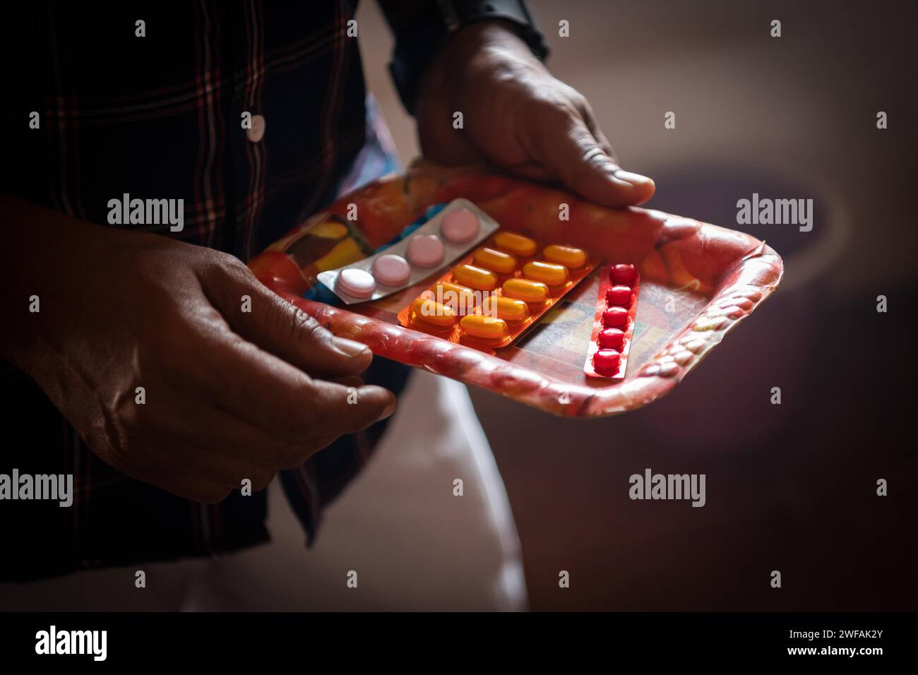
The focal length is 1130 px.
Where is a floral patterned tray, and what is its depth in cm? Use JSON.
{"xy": [558, 344], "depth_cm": 44.9}
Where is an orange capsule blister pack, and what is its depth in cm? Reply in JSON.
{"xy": [498, 291], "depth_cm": 47.0}
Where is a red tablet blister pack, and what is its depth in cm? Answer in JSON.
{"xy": [614, 323], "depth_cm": 45.3}
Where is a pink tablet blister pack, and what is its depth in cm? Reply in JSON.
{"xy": [413, 255], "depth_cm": 48.8}
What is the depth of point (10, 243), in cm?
41.0
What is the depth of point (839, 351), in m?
0.533
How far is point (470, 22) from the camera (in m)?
0.555
